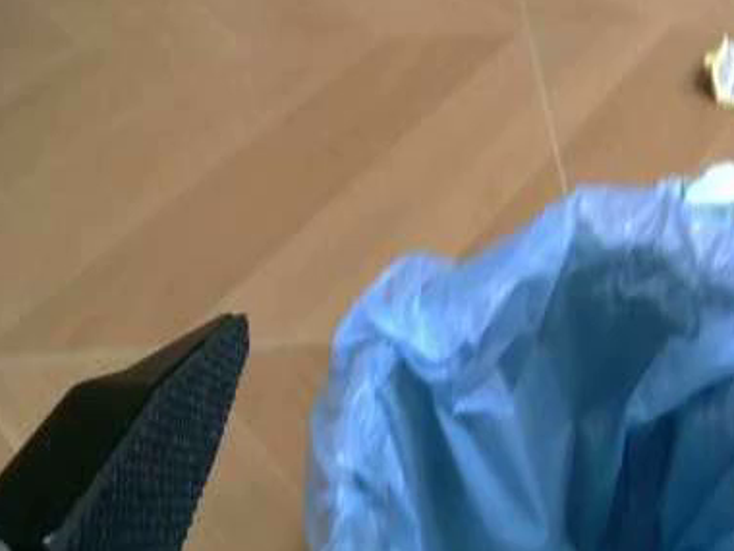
the crinkled light blue liner at x=590, y=464 z distance from camera: 37.0cm
which farther the surface at x=731, y=265 or the surface at x=566, y=12: The surface at x=566, y=12
the surface at x=47, y=250 distance from lens: 69.5cm
more distant: the surface at x=621, y=240 or the surface at x=80, y=151: The surface at x=80, y=151
dist the surface at x=731, y=265 to the crinkled light blue liner at x=590, y=464: 13.0cm
the surface at x=393, y=524 distance from viewpoint: 30.6cm
depth at the surface at x=592, y=321: 33.2cm
